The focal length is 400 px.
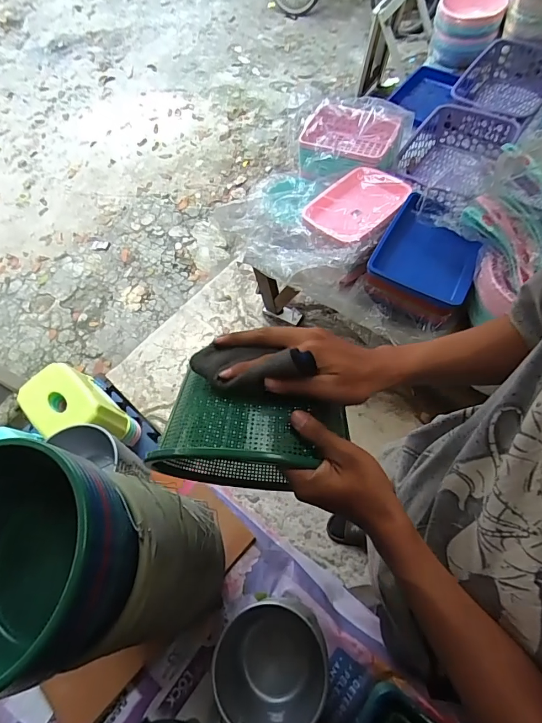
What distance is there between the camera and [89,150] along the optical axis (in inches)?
93.56

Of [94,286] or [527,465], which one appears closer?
[527,465]

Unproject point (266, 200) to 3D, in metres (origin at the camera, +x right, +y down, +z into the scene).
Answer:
(-0.015, -0.503, 1.254)

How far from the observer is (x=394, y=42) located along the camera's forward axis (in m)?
2.26

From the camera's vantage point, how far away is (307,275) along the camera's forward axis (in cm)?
124.3

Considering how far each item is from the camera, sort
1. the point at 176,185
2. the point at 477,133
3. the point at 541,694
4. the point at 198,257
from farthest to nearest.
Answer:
the point at 176,185 → the point at 198,257 → the point at 477,133 → the point at 541,694

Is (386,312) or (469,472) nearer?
(469,472)

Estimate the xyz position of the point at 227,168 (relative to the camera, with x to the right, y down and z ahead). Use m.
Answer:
(-0.249, -1.099, 2.281)

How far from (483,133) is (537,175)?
0.74 meters

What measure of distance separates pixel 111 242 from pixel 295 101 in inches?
48.99

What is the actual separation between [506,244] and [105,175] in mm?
2233

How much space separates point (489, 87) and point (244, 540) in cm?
184.3

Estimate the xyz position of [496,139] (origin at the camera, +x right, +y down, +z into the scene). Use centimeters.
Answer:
(79.5, -78.1, 141.5)

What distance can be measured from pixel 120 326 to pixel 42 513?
133.1 cm

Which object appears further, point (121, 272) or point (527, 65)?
point (121, 272)

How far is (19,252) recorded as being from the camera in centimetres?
213.1

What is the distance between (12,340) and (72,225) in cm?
73.0

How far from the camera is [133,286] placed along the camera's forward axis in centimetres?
193.3

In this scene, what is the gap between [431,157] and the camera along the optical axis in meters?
1.47

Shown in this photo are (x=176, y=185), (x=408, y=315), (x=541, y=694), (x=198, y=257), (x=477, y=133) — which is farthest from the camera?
(x=176, y=185)

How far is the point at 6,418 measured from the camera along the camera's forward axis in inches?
66.01

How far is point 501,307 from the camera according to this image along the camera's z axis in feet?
3.13

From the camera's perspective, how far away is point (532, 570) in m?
0.32
